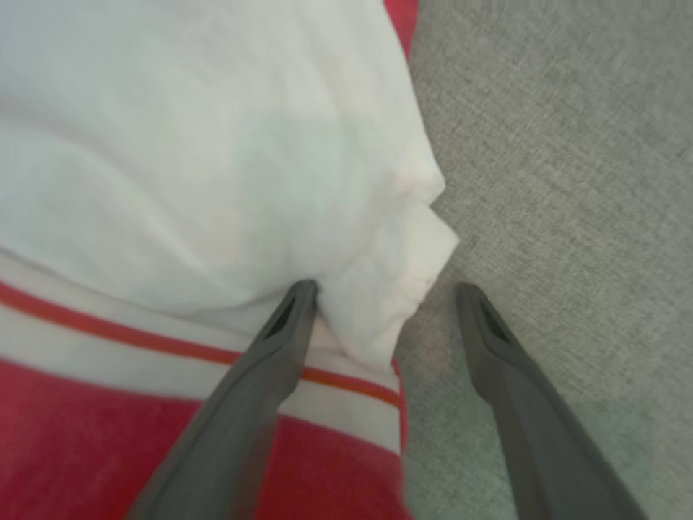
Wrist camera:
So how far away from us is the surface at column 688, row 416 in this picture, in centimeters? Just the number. 9.1
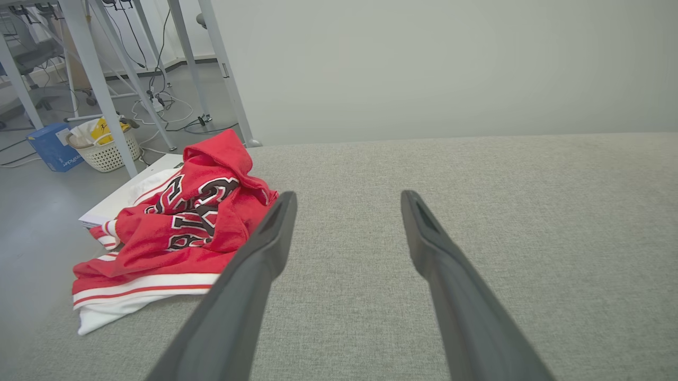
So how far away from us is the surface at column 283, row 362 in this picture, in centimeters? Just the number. 19.5
